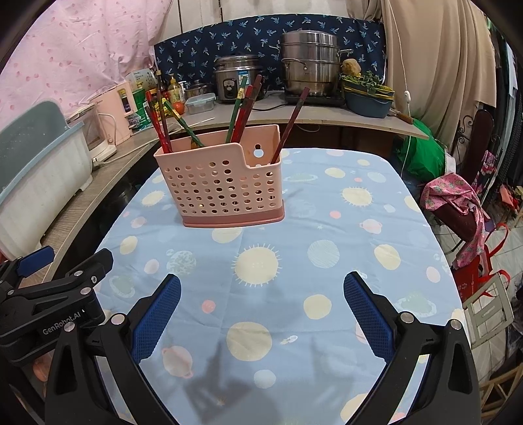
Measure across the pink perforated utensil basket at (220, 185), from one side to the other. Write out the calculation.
Physical span ~ 15.9 cm
Edges: (215, 131), (226, 227)
Span in pixels = sqrt((226 - 215)**2 + (227 - 131)**2) = 97 px
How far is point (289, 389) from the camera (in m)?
0.159
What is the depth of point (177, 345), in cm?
20.3
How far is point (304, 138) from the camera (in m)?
0.792
